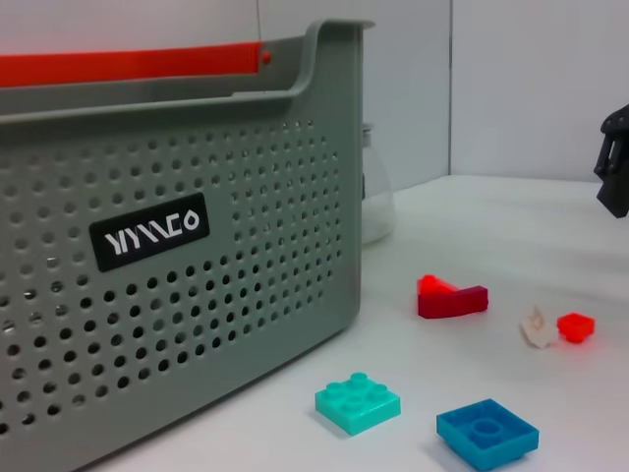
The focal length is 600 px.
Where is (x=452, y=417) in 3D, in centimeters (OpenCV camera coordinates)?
(6.6, 8.1, 27.7)

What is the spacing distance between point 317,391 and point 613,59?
0.670m

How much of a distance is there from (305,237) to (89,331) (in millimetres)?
133

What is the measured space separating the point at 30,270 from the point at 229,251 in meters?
0.096

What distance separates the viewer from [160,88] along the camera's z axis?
1.705 feet

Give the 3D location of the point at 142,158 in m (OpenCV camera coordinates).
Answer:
(-0.072, -0.035, 0.261)

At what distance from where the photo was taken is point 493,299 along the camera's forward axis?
1.453ft

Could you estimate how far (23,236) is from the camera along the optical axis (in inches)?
9.15

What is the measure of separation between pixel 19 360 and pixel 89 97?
0.307m

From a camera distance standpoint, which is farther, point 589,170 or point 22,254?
point 589,170

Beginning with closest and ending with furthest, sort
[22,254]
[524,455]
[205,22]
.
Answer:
[22,254] < [524,455] < [205,22]

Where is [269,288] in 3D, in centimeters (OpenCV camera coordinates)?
(-2.1, 2.6, 32.7)

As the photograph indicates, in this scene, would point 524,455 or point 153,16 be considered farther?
point 153,16

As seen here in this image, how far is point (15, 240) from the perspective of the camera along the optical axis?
0.231 metres

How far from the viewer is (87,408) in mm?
262

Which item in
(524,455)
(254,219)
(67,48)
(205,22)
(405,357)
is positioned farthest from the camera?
(205,22)

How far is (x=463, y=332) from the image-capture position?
39.2 cm

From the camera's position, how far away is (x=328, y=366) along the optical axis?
357 millimetres

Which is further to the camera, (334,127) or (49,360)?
(334,127)

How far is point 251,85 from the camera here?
1.562 feet

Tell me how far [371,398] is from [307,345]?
2.80 inches

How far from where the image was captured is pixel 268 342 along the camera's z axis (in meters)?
0.334

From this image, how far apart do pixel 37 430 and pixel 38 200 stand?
95 millimetres
